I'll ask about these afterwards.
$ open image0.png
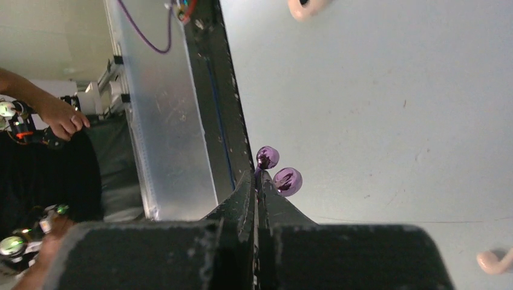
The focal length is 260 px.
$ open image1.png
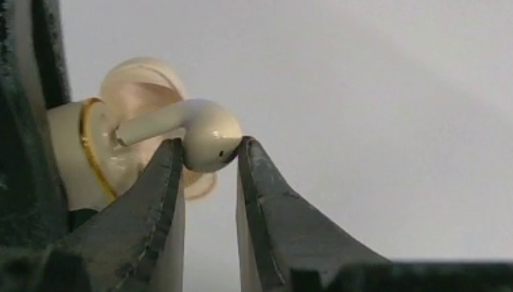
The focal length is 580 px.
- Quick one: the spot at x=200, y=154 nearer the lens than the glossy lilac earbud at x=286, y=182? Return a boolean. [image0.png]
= False
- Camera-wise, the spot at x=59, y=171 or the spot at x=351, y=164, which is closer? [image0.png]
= spot at x=351, y=164
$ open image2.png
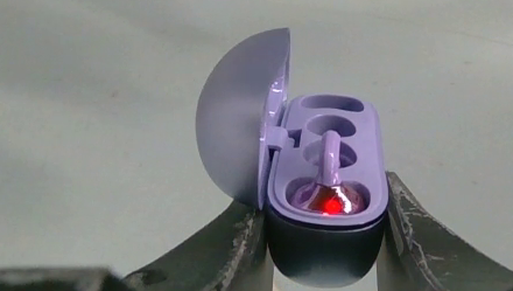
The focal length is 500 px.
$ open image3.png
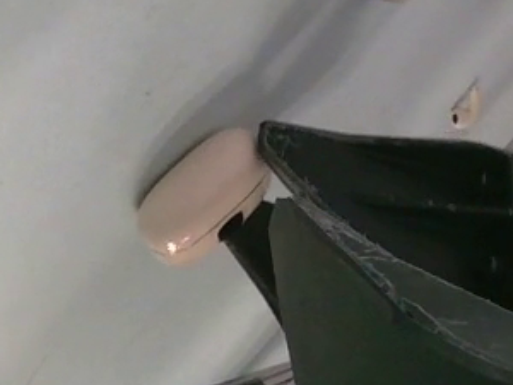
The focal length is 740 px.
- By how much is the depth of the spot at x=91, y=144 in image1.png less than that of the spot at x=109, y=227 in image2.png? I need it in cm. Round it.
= 24
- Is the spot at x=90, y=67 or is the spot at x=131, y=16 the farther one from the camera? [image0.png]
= spot at x=90, y=67
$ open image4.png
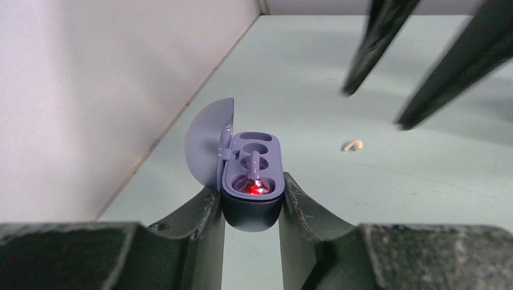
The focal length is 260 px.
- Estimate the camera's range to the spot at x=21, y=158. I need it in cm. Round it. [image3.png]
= 18
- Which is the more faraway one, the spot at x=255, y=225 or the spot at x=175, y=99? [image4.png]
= spot at x=175, y=99
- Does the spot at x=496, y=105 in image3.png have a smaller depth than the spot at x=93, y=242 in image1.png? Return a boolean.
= False
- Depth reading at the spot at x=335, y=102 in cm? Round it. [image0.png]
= 31
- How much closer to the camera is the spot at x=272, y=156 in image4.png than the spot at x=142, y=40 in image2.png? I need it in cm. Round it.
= 33
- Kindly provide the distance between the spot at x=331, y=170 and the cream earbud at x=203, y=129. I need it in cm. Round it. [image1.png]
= 45
